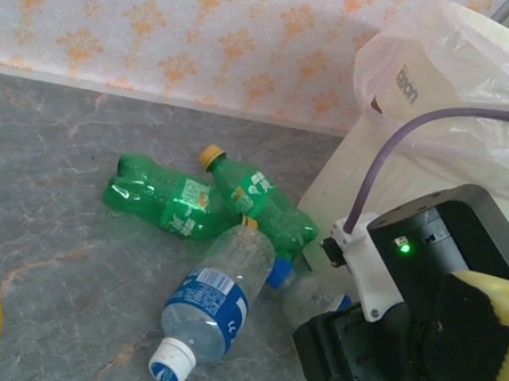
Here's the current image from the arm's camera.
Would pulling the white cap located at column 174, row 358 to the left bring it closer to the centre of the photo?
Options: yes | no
no
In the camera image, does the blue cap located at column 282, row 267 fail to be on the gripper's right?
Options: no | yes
no
